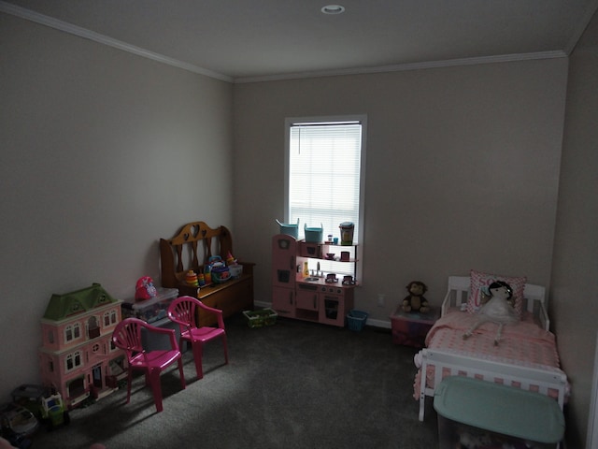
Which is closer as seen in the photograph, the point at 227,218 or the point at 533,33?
the point at 533,33

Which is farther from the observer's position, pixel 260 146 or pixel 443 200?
pixel 260 146

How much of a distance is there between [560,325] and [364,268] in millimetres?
1964

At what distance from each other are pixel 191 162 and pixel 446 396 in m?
3.35

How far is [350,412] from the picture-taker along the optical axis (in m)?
3.01

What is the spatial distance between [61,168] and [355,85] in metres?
2.94

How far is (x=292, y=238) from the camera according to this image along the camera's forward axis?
15.1 feet

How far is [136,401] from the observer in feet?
10.2

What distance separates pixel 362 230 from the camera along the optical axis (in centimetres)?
456

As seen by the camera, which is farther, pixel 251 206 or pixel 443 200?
pixel 251 206

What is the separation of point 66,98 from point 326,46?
2.11 meters

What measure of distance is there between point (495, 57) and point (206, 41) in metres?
2.60

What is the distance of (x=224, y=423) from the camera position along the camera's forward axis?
9.38ft

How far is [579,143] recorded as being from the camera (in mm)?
2916

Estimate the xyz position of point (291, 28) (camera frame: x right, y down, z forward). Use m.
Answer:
(-0.06, -1.45, 3.08)

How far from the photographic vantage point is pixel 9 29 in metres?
2.72

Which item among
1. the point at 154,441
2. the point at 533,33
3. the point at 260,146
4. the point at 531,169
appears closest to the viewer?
the point at 154,441

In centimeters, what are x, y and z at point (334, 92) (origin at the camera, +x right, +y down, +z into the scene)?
(38, -145, 456)

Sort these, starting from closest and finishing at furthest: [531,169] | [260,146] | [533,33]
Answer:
[533,33] < [531,169] < [260,146]

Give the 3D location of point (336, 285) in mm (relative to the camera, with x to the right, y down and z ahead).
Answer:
(410, 663, 4508)

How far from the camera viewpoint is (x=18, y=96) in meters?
2.81

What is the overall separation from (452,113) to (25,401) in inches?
168

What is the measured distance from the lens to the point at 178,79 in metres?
4.22
